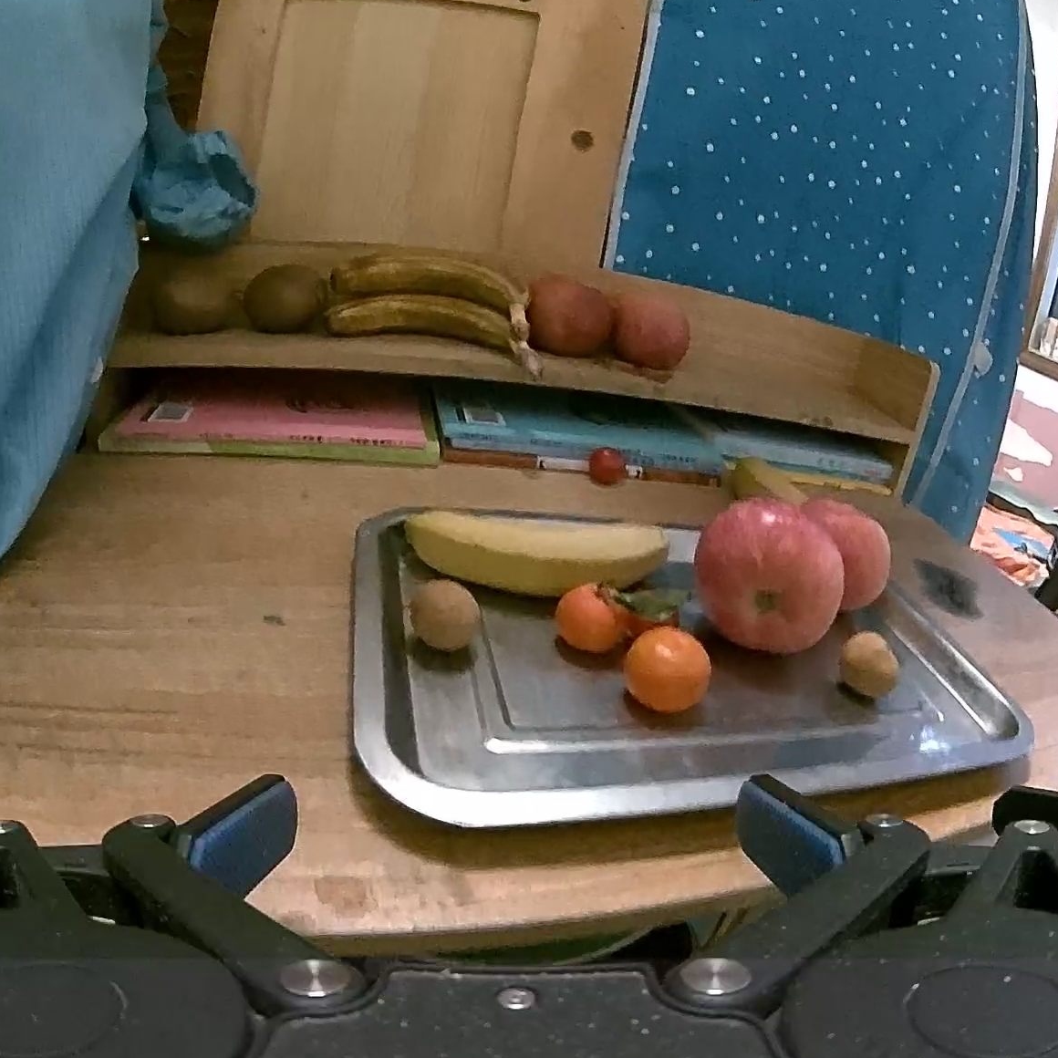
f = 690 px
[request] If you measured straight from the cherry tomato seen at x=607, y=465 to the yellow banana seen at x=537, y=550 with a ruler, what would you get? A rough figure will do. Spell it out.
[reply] Eighteen centimetres.
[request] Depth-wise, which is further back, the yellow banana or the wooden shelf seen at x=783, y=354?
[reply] The wooden shelf.
